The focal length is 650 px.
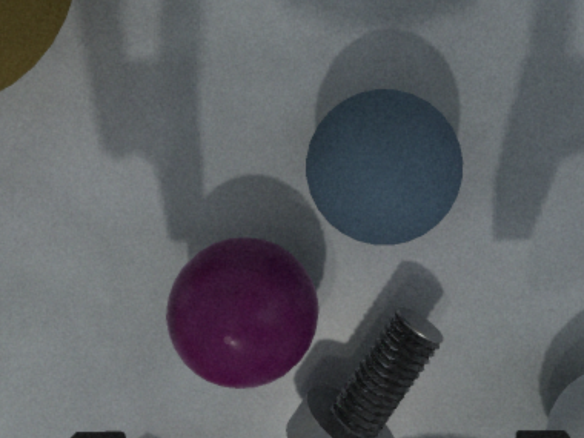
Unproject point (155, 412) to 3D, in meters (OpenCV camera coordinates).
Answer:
(-0.042, 0.060, 0.208)

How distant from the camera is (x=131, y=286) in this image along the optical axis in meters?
0.200

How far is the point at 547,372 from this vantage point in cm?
19.0

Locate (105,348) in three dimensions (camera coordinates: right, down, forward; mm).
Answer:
(-56, 39, 205)

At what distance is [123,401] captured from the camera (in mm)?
208

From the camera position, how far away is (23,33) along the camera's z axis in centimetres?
17.2

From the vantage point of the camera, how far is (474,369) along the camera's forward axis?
0.633 feet

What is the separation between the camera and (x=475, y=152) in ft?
0.591

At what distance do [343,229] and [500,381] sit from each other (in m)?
0.077

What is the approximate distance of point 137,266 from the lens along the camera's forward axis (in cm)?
19.9

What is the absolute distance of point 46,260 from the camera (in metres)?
0.202

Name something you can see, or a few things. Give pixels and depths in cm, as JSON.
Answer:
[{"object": "ball", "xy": [242, 312], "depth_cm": 15.7}, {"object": "bolt", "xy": [363, 406], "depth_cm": 17.6}]
